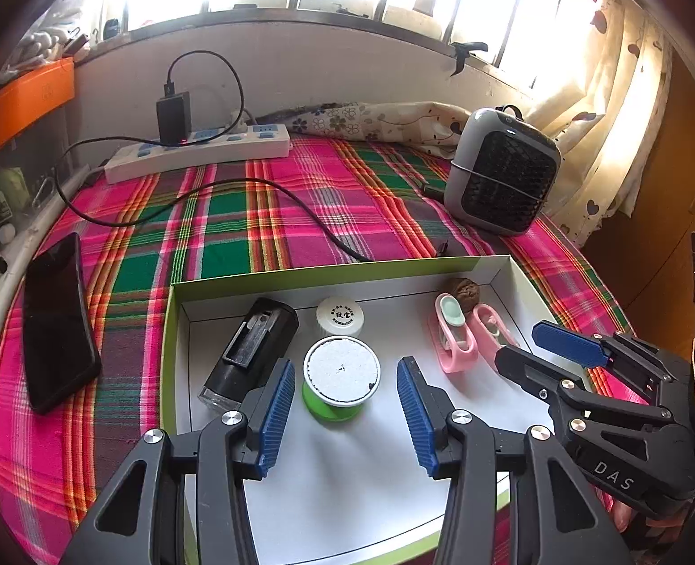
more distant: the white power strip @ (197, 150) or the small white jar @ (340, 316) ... white power strip
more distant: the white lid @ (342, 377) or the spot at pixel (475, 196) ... spot at pixel (475, 196)
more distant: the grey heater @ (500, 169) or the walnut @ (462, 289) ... grey heater
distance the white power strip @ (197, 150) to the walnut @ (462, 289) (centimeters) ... 32.3
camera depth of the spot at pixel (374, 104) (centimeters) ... 36.8
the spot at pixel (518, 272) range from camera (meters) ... 0.189
